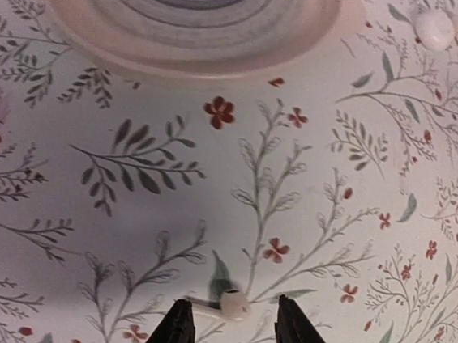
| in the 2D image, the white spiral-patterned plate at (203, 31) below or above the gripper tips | above |
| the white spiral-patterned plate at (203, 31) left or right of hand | left |
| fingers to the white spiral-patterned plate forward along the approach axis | 90 millimeters |
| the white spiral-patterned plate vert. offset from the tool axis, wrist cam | up 96 millimeters |
